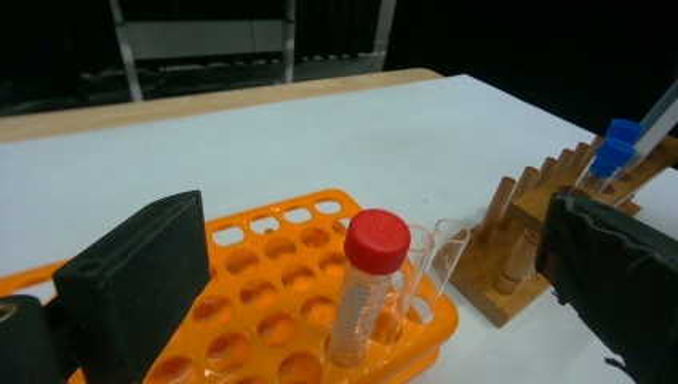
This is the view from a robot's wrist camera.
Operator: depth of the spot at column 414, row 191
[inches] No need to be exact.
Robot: 14 inches
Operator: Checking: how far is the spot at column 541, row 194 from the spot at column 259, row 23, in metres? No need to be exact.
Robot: 1.78 metres
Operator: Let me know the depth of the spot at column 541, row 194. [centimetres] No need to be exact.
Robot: 21 centimetres
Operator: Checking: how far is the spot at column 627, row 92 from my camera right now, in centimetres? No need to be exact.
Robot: 85 centimetres
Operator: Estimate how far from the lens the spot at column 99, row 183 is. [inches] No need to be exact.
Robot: 11 inches
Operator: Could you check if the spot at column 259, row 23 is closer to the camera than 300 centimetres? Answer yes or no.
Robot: yes
